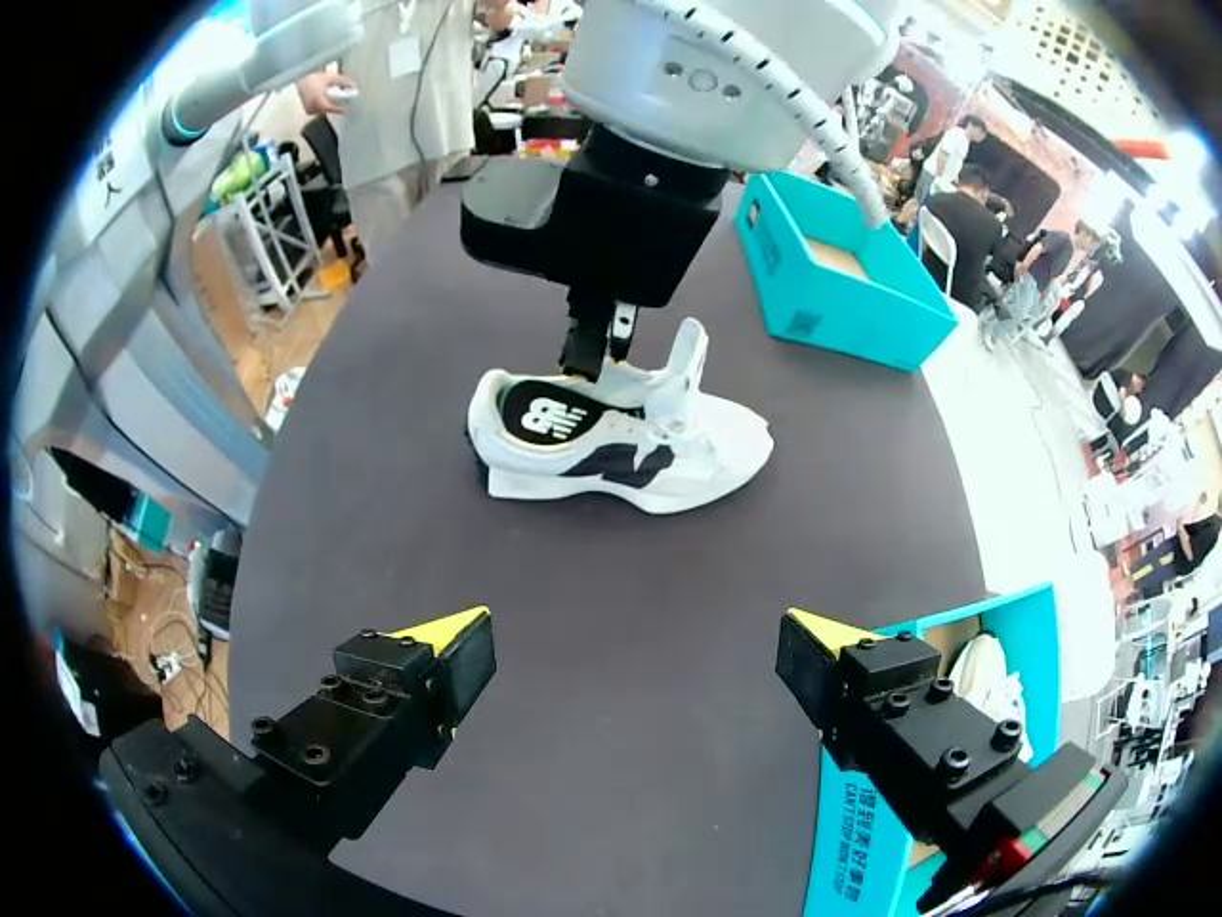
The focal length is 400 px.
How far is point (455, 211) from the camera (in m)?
0.586
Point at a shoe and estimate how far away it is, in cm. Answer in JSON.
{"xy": [642, 438], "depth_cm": 32.5}
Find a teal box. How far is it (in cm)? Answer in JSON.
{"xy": [888, 316], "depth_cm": 46.7}
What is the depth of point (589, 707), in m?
0.301
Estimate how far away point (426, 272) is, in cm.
49.9
